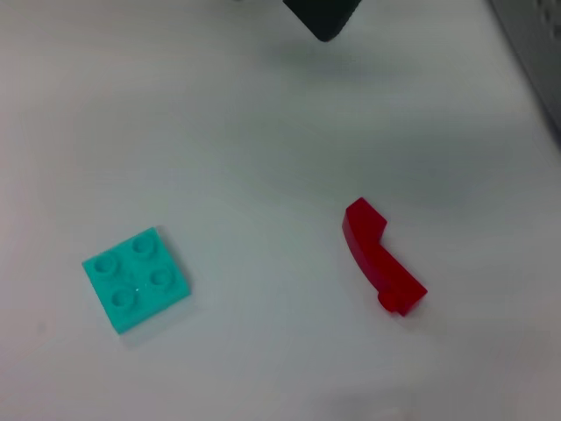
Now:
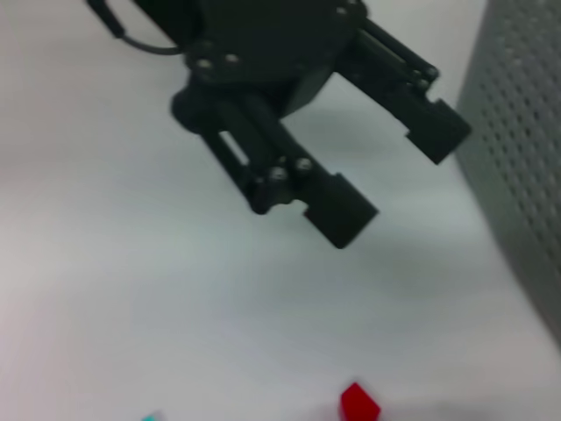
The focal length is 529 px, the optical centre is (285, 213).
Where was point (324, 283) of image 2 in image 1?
[327, 106]
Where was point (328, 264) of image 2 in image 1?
[331, 87]
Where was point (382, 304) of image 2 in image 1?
[387, 126]
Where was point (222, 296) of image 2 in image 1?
[219, 119]
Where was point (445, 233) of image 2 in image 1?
[458, 56]
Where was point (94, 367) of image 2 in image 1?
[89, 184]
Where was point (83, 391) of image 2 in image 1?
[80, 206]
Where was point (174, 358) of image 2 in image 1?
[172, 176]
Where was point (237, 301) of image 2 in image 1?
[234, 123]
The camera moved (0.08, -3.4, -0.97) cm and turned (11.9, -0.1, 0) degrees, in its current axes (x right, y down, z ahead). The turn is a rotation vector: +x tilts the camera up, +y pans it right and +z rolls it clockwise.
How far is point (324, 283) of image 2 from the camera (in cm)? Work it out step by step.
Match in image 1: (327, 106)
Lens distortion: small
Without the rotation = (327, 106) rotated by (-11.9, 0.1, 0) degrees = (327, 217)
Disparity in y = 217 − 283 = -66 px
Pixels from centre = 217 − 213 = 4 px
Depth = (focal length × move down − pixels from centre × move ahead) / disparity = (529 × (-3.4) − 4 × (-0.97)) / (-66) = (-1798.6 − (-3.88)) / (-66) = -1794.72 / (-66) = 27.2 cm
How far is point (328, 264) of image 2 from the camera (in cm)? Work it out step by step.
Match in image 1: (331, 87)
Lens distortion: small
Without the rotation = (331, 87) rotated by (-11.9, 0.1, 0) degrees = (331, 199)
Disparity in y = 199 − 264 = -65 px
Pixels from centre = 199 − 213 = -14 px
Depth = (focal length × move down − pixels from centre × move ahead) / disparity = (529 × (-3.4) − (-14) × (-0.97)) / (-65) = (-1798.6 − 13.58) / (-65) = -1812.18 / (-65) = 27.9 cm
